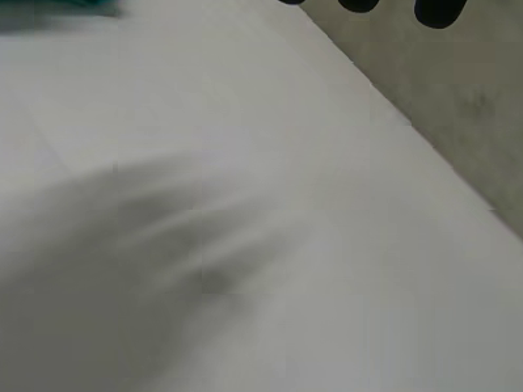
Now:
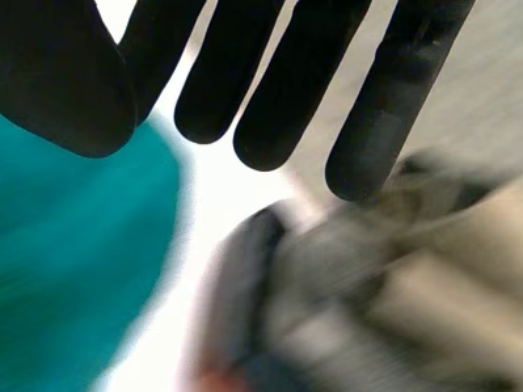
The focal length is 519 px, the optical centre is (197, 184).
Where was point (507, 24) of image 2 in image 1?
out of view
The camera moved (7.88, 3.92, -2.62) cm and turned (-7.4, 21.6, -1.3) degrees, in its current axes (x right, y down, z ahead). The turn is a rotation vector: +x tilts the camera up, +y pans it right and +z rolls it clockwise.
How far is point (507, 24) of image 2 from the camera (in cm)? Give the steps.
Match in image 1: out of view, so can't triangulate
Depth ≈ 60.6 cm
